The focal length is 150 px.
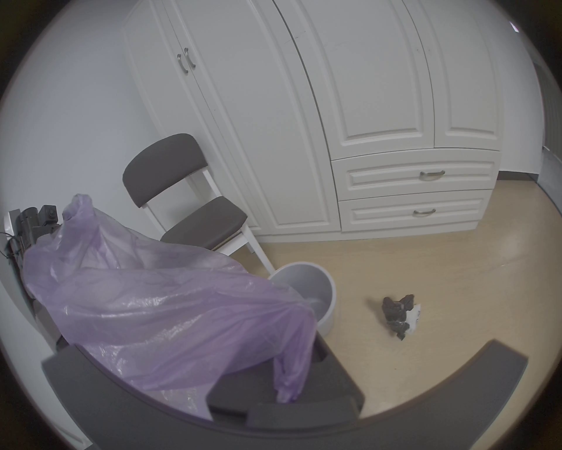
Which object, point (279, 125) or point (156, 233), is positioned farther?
point (156, 233)

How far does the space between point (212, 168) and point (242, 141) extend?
235 mm

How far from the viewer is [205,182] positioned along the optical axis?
2.527 ft

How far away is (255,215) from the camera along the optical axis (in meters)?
0.844

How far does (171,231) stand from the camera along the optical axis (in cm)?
59.5

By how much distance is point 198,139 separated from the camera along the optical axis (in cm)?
60.0

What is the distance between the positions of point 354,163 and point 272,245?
665 millimetres

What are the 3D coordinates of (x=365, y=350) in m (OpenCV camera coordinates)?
(0.288, 0.423, 0.384)

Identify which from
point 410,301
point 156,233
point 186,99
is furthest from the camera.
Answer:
point 156,233

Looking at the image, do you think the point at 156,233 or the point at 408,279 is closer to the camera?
the point at 408,279

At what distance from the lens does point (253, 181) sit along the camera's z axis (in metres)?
0.692

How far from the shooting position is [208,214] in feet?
1.846

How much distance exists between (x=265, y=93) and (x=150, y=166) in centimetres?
55.5

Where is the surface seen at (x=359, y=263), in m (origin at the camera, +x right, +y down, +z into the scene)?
(0.368, 0.177, 0.656)

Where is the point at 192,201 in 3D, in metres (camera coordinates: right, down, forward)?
(-0.674, -0.184, 1.050)

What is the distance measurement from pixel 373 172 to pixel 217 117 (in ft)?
2.148

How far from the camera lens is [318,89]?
1.231 feet

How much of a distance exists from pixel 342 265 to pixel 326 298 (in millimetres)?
232

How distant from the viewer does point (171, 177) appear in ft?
1.853

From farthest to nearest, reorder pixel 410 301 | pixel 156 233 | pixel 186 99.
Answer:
pixel 156 233, pixel 186 99, pixel 410 301

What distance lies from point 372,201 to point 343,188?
143mm

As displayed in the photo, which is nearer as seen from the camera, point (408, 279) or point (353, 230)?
point (408, 279)

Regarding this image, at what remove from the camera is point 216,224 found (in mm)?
463
